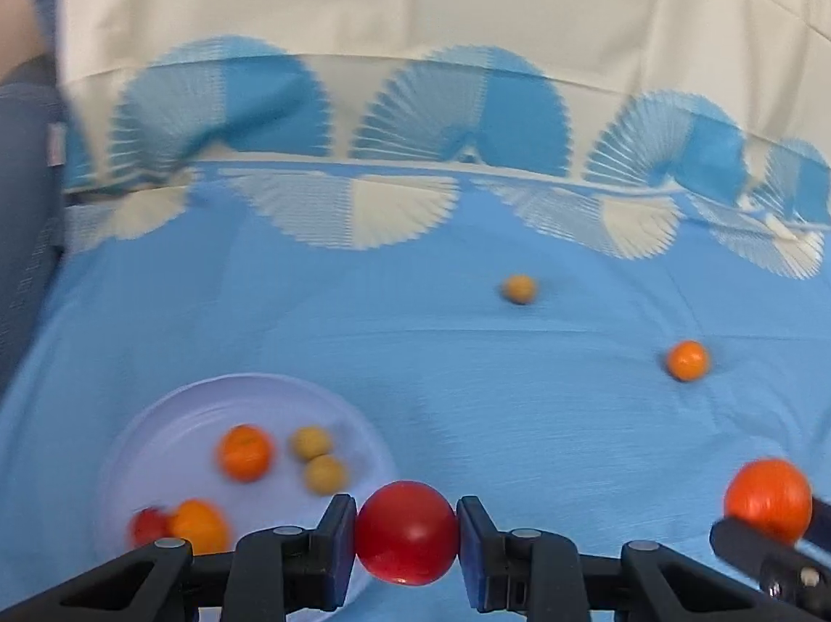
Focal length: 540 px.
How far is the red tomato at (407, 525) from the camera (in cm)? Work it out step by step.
Physical span ≈ 2.9 cm
Endpoints: (407, 480), (407, 585)
Apparent span = 585 − 480 = 105 px
Depth = focal length × physical span / apparent span = 540 × 2.9 / 105 = 14.9 cm
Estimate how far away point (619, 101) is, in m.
0.582
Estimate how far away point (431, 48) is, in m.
0.512
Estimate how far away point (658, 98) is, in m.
0.578
